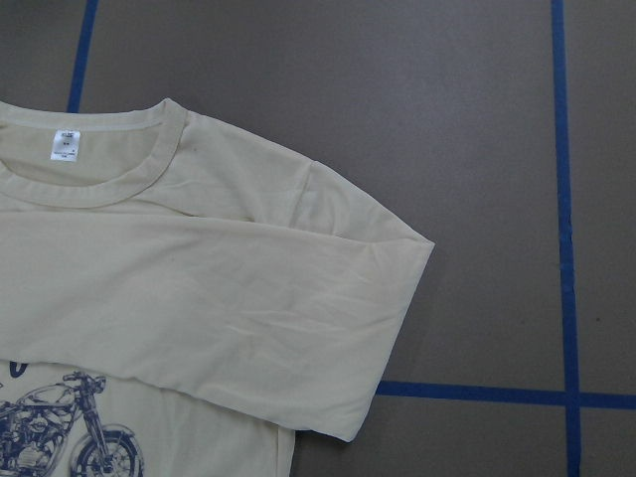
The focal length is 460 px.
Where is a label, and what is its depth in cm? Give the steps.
Position in the image: (67, 139)
Edge pixels: (63, 160), (67, 130)
Size in the image = sqrt((67 - 63)**2 + (160 - 130)**2) = 30 px
True size ~ 2.5 cm
Depth = focal length * true size / size in the image = 460 * 2.5 / 30 = 38.3 cm
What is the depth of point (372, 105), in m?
0.373
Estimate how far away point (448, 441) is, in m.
0.321
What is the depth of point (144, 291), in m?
0.346
